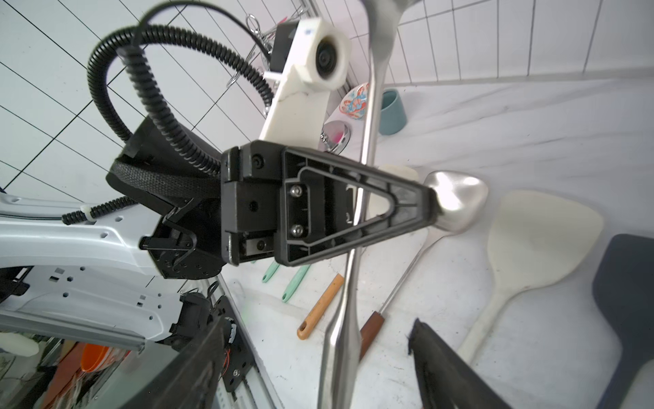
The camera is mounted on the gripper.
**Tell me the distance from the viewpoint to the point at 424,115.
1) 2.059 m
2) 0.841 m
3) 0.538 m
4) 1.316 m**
3)

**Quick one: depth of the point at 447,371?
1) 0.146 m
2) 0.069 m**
2)

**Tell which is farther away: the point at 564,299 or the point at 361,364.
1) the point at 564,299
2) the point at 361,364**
2)

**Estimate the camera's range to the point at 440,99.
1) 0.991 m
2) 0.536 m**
2)

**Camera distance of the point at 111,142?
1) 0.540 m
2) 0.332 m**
1)

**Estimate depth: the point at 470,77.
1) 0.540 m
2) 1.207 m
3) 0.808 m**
1)

